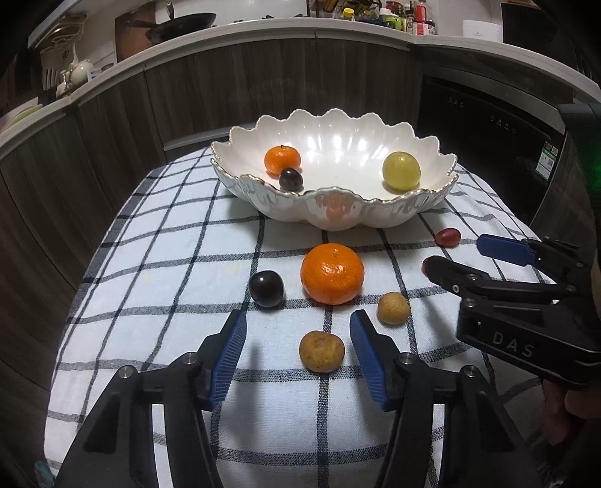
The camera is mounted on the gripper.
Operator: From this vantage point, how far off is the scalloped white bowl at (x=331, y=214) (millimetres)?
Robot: I'd estimate 162mm.
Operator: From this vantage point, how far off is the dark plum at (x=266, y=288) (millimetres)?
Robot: I'd estimate 150mm.
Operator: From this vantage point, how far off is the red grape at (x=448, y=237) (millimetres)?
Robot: I'd estimate 192mm.
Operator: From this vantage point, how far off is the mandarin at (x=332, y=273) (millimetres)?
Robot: I'd estimate 144mm.
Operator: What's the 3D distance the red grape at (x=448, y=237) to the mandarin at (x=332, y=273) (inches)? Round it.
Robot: Close to 5in.
